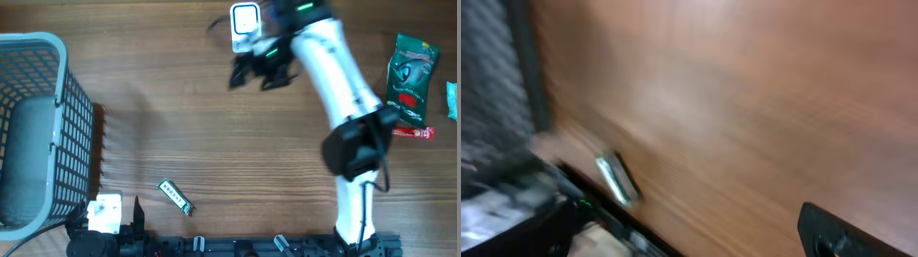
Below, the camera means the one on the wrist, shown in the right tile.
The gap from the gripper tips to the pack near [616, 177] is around 33 centimeters.
